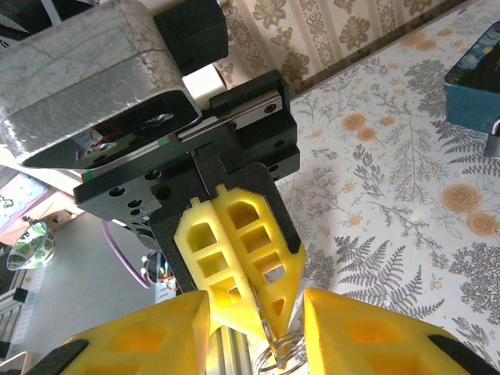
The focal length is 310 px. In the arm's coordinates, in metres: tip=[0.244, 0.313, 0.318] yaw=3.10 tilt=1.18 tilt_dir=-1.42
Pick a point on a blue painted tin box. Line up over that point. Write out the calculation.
Blue painted tin box: at (473, 81)
Going straight down, the gripper lands at: (292, 329)
Offset right in the image ≈ 0.204 m
Offset up in the image ≈ 0.305 m
Image right, in the arm's axes = (cos(yaw), sin(yaw)) = (cos(3.10), sin(3.10)) = (-0.999, 0.042)
Image up, in the arm's axes = (-sin(yaw), cos(yaw)) = (-0.042, -0.999)
Move = offset right × image right + offset up × image up = 0.204 × (-0.999, 0.042) + 0.305 × (-0.042, -0.999) = (-0.217, -0.296) m
New position = tip + move = (0.244, 0.313) + (-0.217, -0.296) = (0.027, 0.017) m
Distance to move = √((-0.217)² + (-0.296)²) = 0.367 m
Lined up to begin with (within 0.02 m)? 0.367 ≥ 0.02, so no
